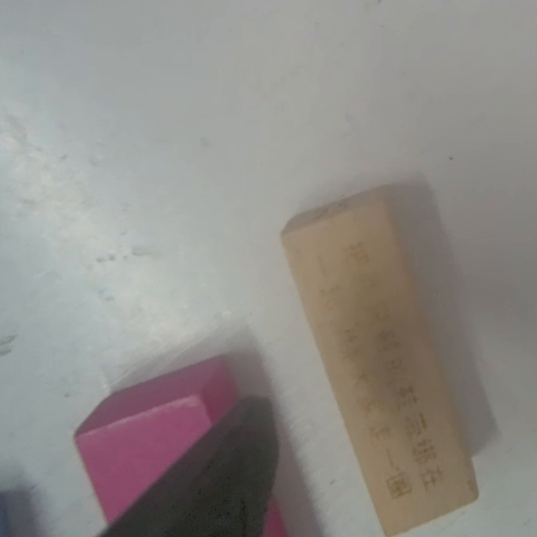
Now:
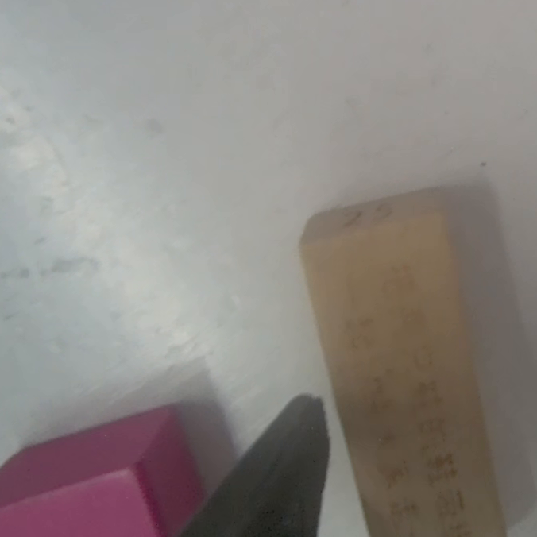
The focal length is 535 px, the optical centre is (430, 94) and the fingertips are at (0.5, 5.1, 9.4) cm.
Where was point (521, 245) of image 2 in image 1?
[453, 221]
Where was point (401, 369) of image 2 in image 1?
[366, 322]
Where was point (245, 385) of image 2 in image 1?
[277, 337]
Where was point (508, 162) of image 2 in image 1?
[463, 157]
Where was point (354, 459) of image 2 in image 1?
[337, 395]
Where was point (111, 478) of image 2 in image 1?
[184, 402]
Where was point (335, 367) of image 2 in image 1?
[315, 324]
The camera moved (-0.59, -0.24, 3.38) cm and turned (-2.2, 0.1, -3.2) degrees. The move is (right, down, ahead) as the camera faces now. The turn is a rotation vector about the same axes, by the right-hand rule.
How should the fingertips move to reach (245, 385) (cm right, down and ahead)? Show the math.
Match in image 1: (277, 337)
Lens distortion: small
Corrected for the turn = (277, 337) rotated by (2.2, -0.1, 3.2) degrees = (266, 304)
Disparity in y = 304 − 385 = -81 px
Pixels from centre = 304 − 94 = 210 px
Depth = (focal length × move down − pixels from centre × move ahead) ÷ disparity = (535 × (-0.24) − 210 × 3.38) ÷ (-81) = (-128.4 − 709.8) ÷ (-81) = -838.2 ÷ (-81) = 10.3 cm
Right of the camera ≈ -3.6 cm
Down from the camera ≈ 5.2 cm
From the fingertips = (right, down, depth) − fingertips = (-3.6, 5.2, 10.3) − (0.5, 5.1, 9.4) = (-4.1, 0.1, 0.9) cm
Is that point where the fingertips would close? maybe
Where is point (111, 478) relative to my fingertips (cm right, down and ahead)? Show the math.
Match in image 1: (184, 402)
Lens distortion: small
Corrected for the turn = (184, 402) rotated by (2.2, -0.1, 3.2) degrees = (172, 362)
Disparity in y = 362 − 478 = -116 px
Pixels from centre = 362 − 94 = 268 px
Depth = (focal length × move down − pixels from centre × move ahead) ÷ disparity = (535 × (-0.24) − 268 × 3.38) ÷ (-116) = (-128.4 − 905.84) ÷ (-116) = -1034.24 ÷ (-116) = 8.9 cm
Right of the camera ≈ -5.3 cm
Down from the camera ≈ 6.0 cm
From the fingertips = (right, down, depth) − fingertips = (-5.3, 6.0, 8.9) − (0.5, 5.1, 9.4) = (-5.8, 0.9, -0.5) cm
Is that point where the fingertips would close? no
